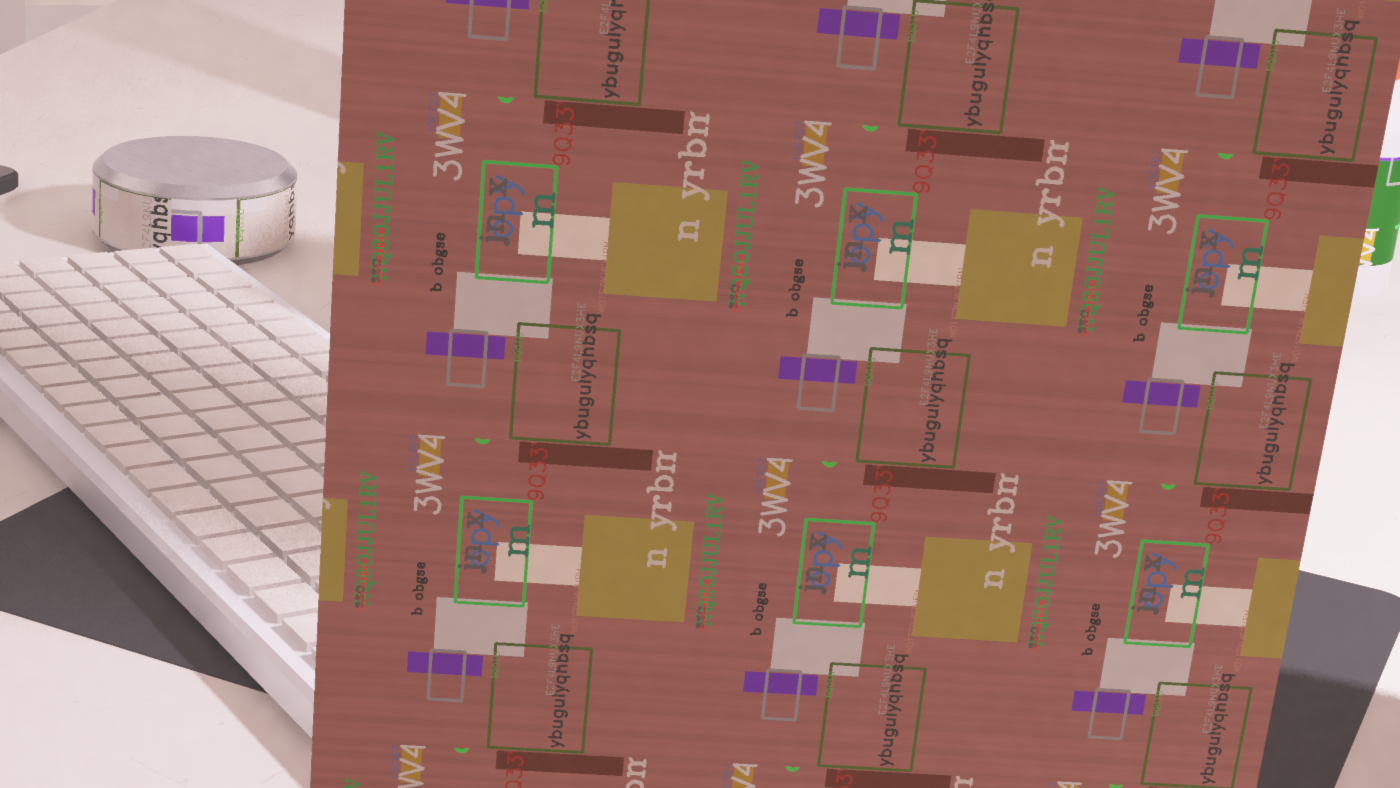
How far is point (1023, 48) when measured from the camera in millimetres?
450

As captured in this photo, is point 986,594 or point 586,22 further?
point 986,594

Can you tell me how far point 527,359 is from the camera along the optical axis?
0.466 m

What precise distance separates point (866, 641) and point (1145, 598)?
5.6 centimetres

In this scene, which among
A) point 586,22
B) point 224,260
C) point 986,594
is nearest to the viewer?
point 586,22

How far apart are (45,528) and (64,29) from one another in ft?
2.257

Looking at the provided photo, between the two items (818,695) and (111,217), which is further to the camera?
(111,217)

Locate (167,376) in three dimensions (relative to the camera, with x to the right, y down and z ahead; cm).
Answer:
(-18.4, -0.6, 85.0)

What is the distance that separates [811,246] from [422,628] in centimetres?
10.8

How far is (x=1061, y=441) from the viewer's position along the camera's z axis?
18.84 inches

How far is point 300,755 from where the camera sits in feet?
2.132

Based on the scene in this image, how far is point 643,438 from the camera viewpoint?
47.3 cm

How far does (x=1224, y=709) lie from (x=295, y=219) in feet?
2.082

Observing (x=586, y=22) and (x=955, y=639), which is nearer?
(x=586, y=22)

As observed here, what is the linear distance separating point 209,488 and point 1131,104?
0.399 m

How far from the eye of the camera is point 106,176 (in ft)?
3.334

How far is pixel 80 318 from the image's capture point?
902 millimetres

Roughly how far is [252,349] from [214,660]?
0.693 ft

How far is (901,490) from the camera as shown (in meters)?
0.480

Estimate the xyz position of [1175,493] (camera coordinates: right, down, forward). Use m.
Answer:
(0.093, 0.020, 0.484)

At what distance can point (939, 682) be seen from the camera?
496 mm

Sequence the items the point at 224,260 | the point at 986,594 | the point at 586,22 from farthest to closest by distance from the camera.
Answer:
the point at 224,260 → the point at 986,594 → the point at 586,22

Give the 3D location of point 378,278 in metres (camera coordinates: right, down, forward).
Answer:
(-0.060, -0.022, 0.459)
